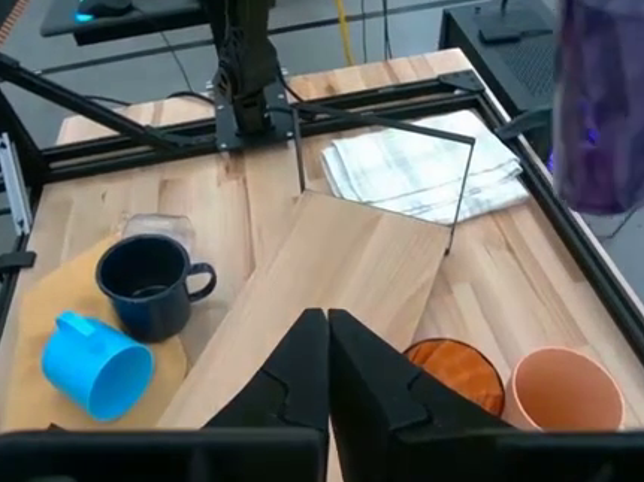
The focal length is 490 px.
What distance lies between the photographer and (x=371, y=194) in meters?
0.671

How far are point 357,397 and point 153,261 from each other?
0.529 metres

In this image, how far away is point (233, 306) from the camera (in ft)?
1.781

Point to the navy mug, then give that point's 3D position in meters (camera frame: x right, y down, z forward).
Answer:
(153, 281), at (-0.207, 0.049, 0.577)

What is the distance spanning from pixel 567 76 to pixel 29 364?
23.30 inches

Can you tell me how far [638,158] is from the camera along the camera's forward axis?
312 mm

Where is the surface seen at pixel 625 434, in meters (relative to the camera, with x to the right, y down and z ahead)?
(0.023, 0.015, 0.038)

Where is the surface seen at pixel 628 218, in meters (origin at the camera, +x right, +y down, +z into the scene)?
(1.066, -0.078, 1.766)

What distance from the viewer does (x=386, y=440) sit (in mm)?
69

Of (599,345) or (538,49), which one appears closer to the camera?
(599,345)

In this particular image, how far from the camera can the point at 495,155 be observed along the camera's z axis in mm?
702

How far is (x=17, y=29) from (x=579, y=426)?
3.905m

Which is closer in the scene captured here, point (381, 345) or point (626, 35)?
point (381, 345)

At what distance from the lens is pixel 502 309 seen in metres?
0.572

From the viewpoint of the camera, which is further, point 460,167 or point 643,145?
point 460,167

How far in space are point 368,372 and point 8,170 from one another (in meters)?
0.792

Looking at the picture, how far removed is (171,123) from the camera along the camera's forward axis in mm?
852

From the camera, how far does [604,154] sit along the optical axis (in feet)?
1.036
